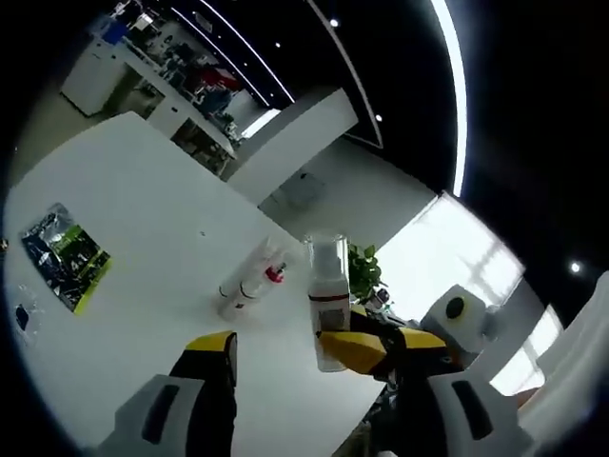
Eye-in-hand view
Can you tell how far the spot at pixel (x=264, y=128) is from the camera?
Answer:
About 2.66 m
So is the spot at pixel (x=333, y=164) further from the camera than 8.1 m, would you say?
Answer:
No
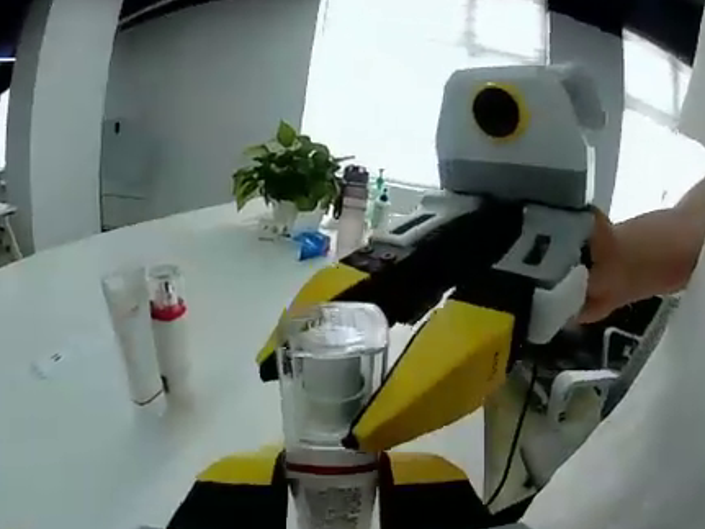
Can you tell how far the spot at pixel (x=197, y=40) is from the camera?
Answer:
About 2.40 m
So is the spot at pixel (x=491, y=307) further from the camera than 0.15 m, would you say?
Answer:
No
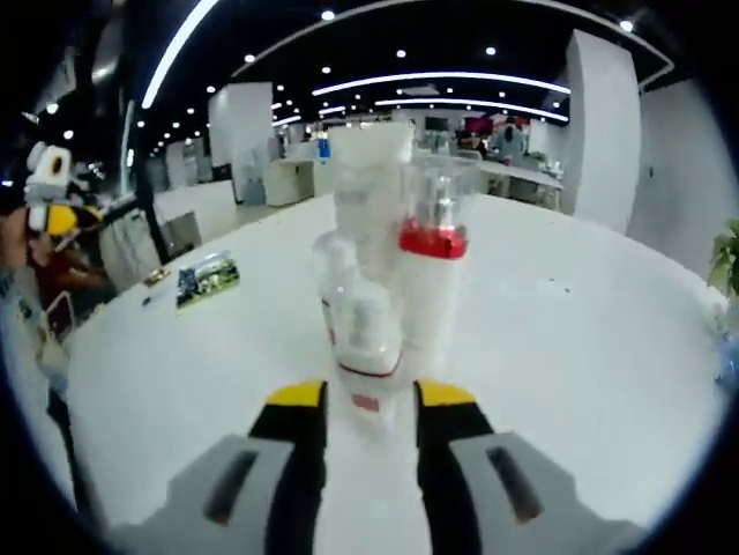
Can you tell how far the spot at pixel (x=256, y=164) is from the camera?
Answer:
About 3.52 m
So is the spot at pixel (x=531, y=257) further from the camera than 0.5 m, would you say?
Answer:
No
